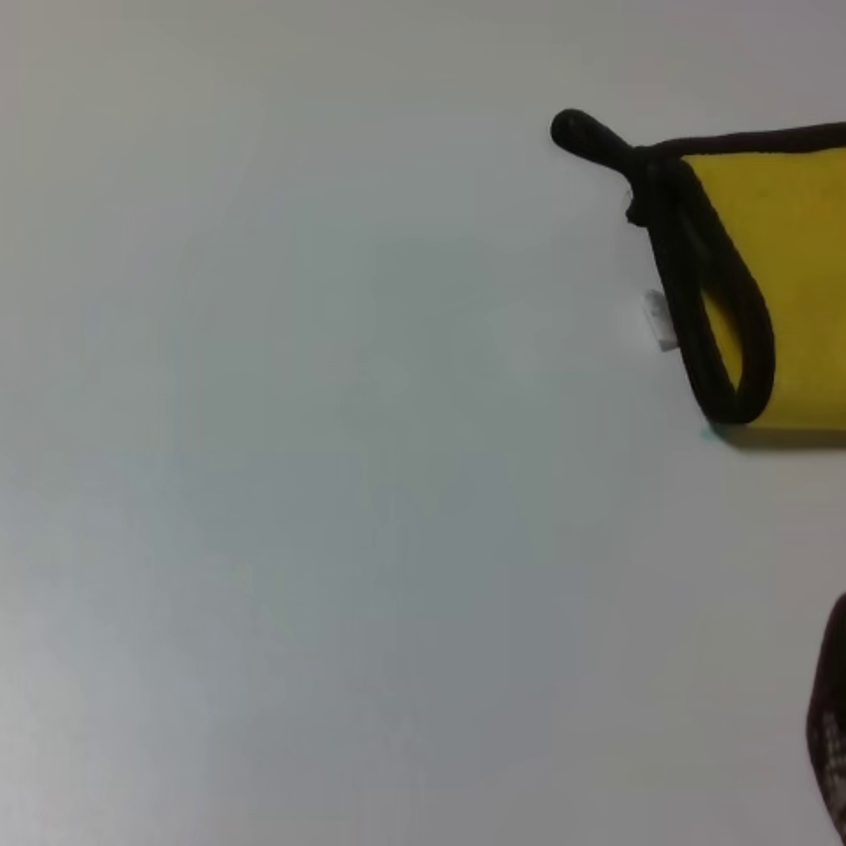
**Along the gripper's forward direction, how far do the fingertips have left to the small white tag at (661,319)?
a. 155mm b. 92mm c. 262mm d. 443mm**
c. 262mm

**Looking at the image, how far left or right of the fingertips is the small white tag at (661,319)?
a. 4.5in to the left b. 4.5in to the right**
b. 4.5in to the right

